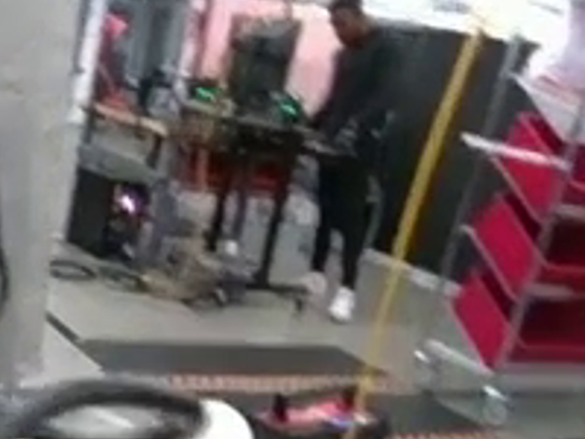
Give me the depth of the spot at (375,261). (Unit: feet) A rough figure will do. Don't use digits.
Eighteen feet
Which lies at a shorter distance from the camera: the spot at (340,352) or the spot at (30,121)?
The spot at (30,121)
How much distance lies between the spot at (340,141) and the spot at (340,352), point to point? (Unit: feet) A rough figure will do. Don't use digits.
Four feet
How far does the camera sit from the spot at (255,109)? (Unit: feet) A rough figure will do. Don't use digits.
Seventeen feet
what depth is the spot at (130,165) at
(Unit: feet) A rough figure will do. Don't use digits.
Eighteen feet
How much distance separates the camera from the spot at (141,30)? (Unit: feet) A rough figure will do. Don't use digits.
Nineteen feet
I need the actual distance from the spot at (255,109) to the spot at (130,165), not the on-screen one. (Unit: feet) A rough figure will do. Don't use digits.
Three feet
